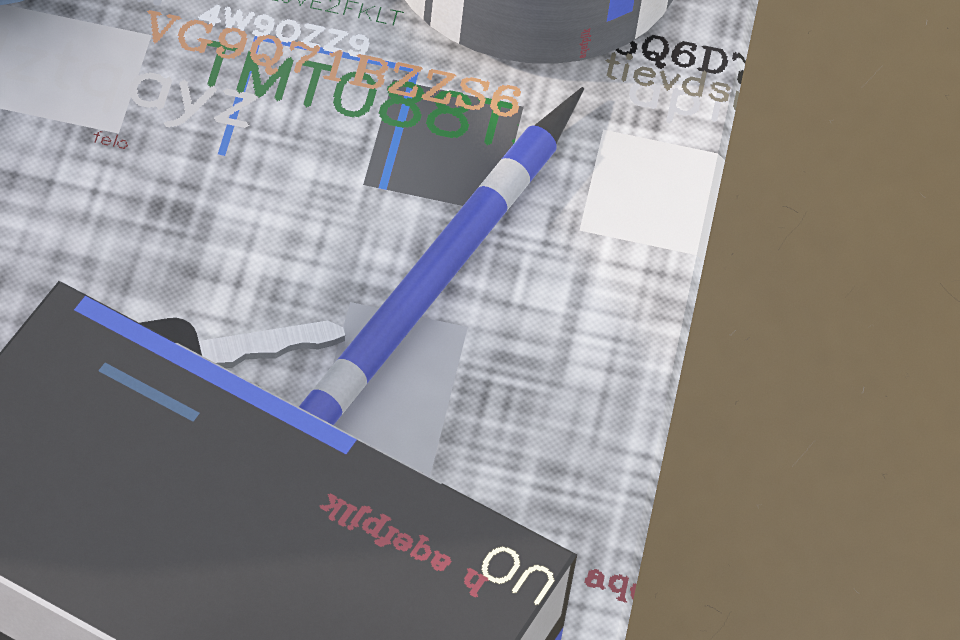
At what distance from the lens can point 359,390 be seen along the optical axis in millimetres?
807

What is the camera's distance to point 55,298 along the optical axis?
28.44 inches

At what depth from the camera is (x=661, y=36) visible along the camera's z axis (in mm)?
880

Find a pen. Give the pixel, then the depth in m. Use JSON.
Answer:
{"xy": [437, 266], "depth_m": 0.824}

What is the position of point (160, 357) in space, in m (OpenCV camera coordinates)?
(-0.063, 0.007, 0.716)

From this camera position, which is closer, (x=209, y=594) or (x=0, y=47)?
(x=209, y=594)

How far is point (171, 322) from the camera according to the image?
0.816 meters

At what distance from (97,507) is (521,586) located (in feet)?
0.271

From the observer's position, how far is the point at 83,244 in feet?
2.724

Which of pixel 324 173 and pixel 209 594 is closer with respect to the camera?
pixel 209 594

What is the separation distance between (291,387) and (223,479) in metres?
0.113

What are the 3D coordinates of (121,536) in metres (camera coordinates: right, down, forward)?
(-0.068, 0.041, 0.692)

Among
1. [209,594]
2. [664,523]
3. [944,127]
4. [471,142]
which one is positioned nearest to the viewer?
[209,594]

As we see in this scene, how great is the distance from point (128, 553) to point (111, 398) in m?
0.036

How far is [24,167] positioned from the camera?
2.762 feet

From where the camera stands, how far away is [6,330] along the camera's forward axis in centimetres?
81.5

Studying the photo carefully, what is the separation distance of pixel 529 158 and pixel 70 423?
6.92 inches

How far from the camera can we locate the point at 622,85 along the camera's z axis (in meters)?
0.870
